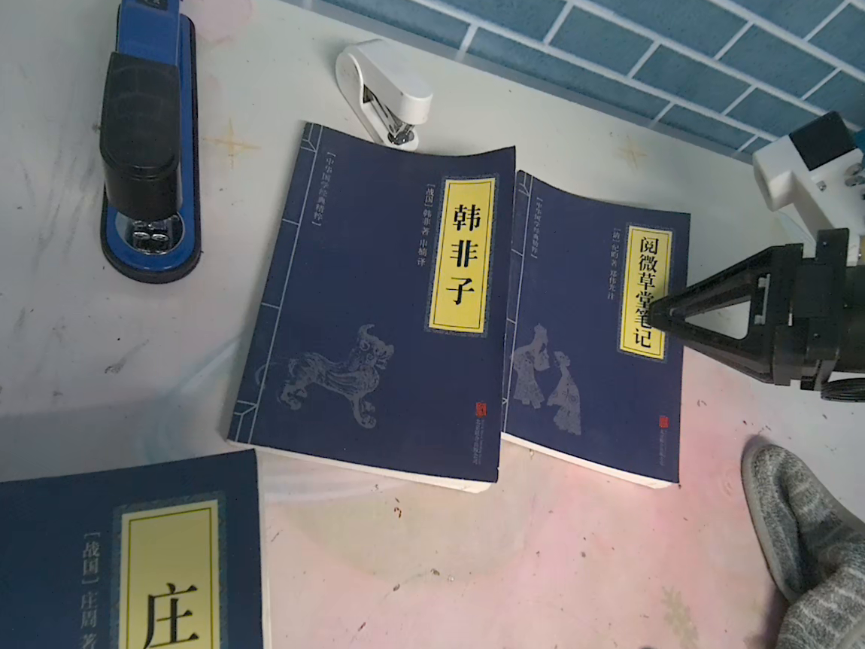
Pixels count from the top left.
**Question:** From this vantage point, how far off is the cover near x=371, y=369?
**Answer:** That's 0.259 m.

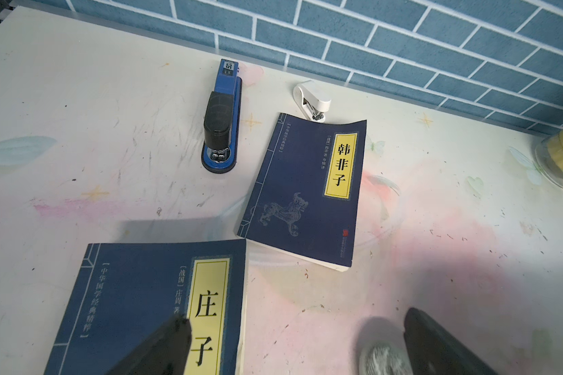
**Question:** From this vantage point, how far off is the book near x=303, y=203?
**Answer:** That's 0.277 m.

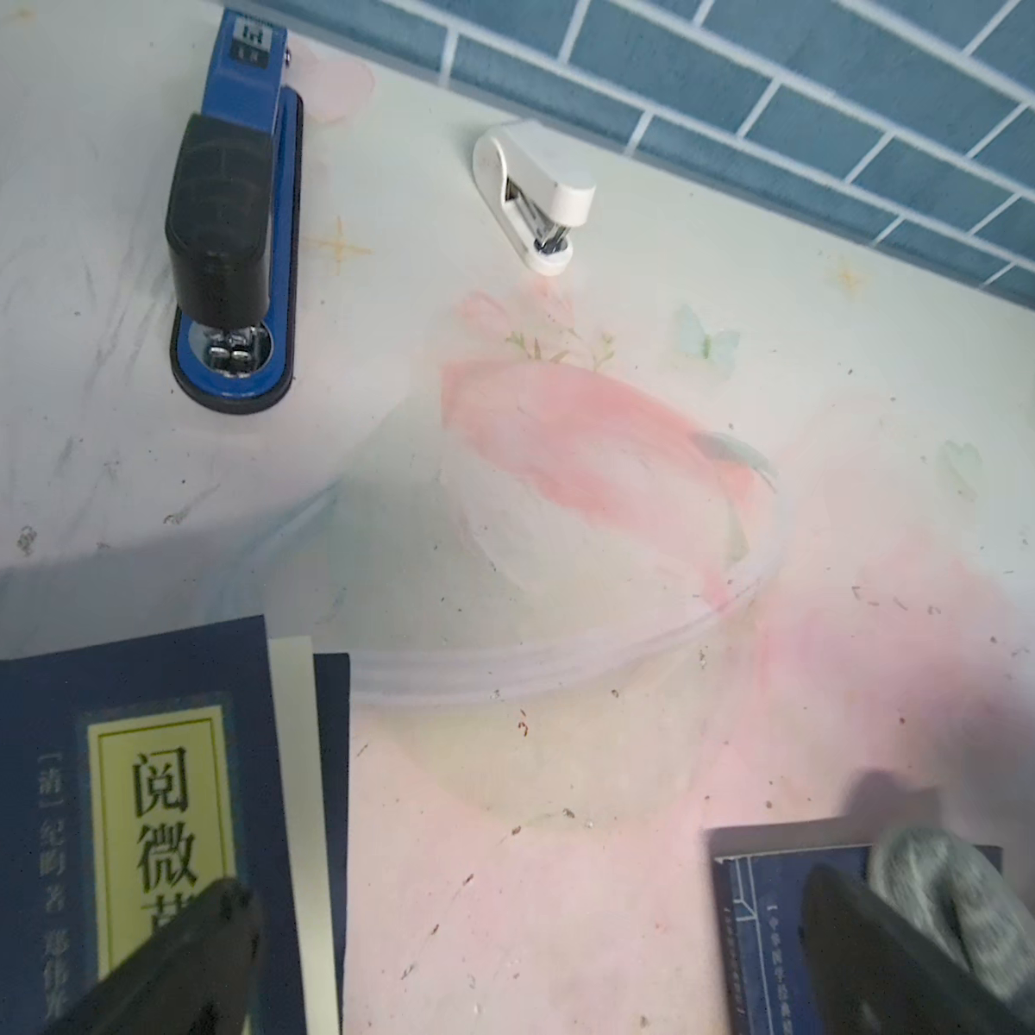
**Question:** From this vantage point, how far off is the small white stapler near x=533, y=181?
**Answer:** That's 0.262 m.

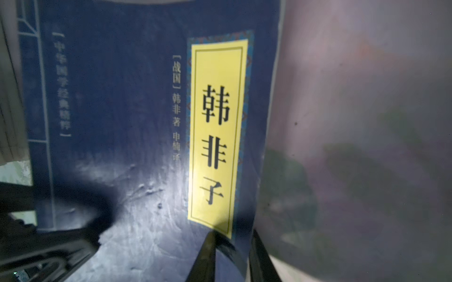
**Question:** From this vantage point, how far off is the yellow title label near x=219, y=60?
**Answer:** That's 0.069 m.

